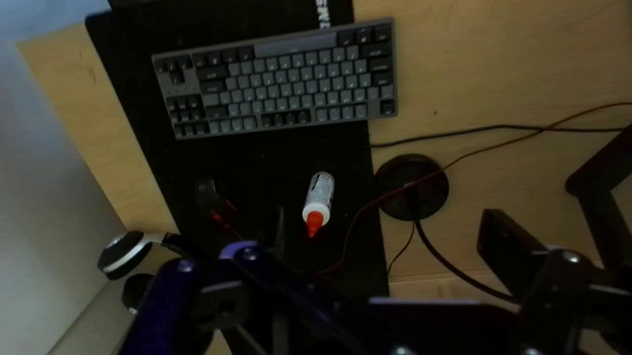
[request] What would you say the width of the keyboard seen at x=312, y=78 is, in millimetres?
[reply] 136 millimetres
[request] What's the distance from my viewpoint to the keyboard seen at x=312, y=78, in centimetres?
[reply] 52.9 centimetres
